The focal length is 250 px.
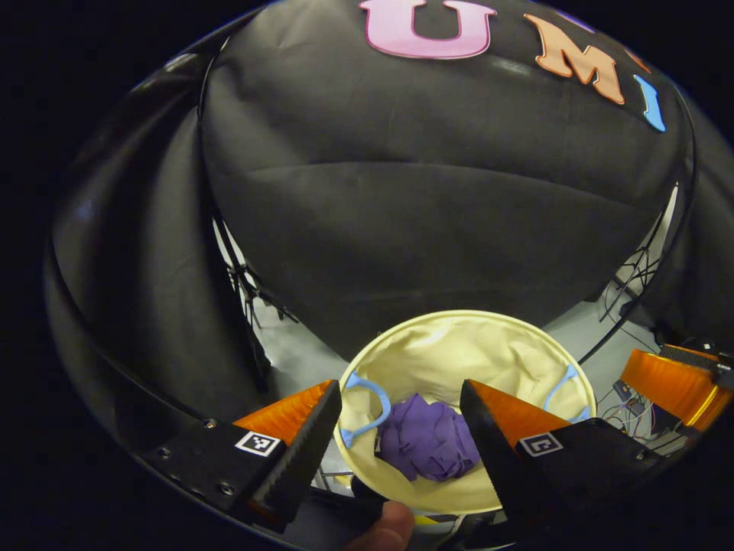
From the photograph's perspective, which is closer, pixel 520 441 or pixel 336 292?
pixel 520 441

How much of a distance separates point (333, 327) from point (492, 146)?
676 mm

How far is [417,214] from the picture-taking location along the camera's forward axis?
47.7 centimetres

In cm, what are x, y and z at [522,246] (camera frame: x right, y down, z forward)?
(36.9, -8.4, 49.6)

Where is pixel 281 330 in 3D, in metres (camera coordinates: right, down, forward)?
(-0.387, 0.271, 1.023)

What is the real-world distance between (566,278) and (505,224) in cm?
30.7

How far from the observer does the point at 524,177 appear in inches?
15.47

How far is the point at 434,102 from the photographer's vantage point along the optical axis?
330mm

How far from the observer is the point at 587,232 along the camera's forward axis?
0.436 metres

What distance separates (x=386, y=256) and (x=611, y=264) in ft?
2.247

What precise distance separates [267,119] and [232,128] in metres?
0.080

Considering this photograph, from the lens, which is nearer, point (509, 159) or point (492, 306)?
point (509, 159)

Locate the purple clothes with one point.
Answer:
[427, 442]

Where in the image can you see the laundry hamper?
[449,325]

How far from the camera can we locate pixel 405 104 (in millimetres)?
340

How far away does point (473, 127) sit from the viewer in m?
0.350

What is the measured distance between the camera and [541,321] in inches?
26.21

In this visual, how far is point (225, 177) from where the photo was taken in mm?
424
